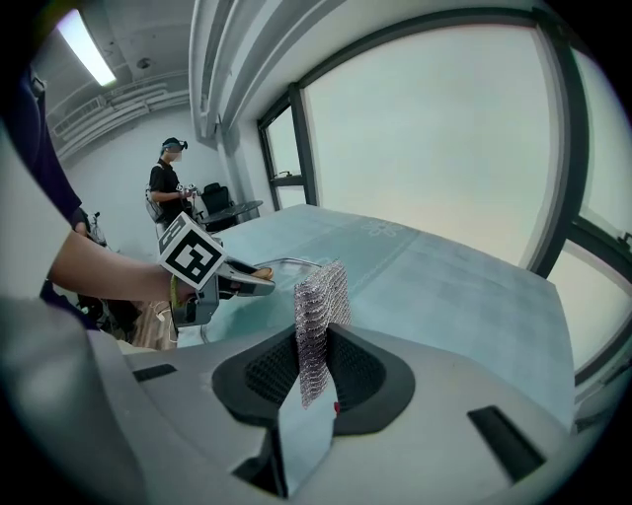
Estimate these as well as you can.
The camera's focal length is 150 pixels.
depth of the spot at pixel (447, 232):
65 centimeters
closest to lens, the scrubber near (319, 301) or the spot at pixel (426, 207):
the scrubber near (319, 301)
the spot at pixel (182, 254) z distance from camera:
14 centimeters
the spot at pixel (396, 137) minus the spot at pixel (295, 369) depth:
56 centimeters
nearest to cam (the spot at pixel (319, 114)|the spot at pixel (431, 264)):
the spot at pixel (431, 264)
